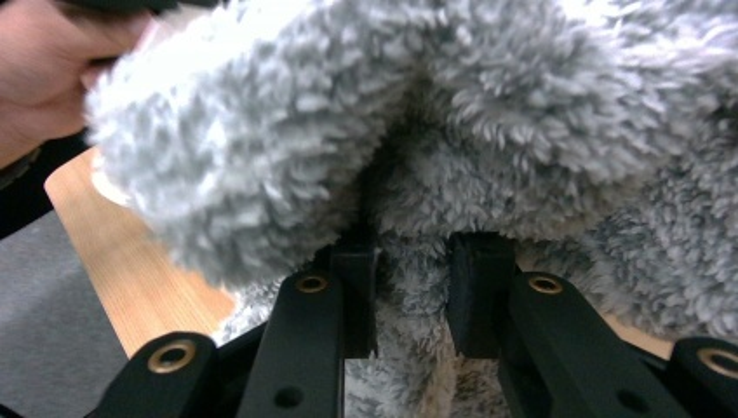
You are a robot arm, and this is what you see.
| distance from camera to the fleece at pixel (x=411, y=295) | 9.1 cm. |
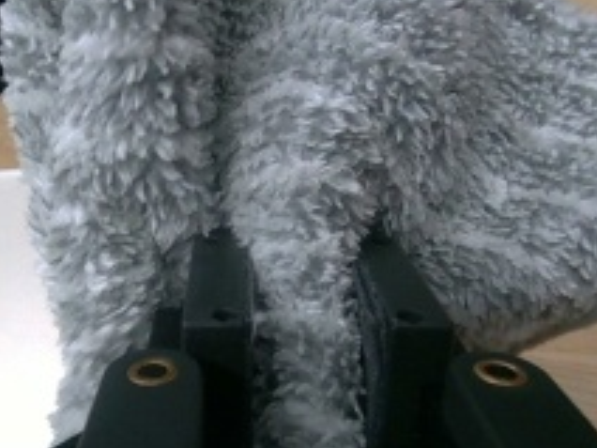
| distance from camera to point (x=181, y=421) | 6.2 cm. |
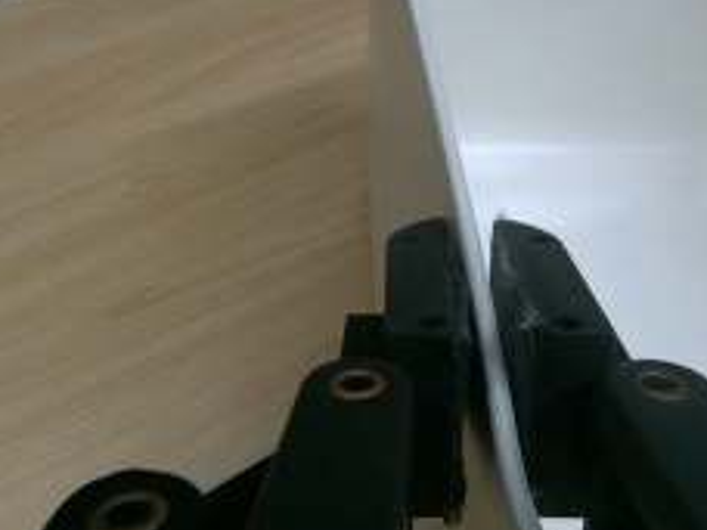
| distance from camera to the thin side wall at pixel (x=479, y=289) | 9.1 cm. |
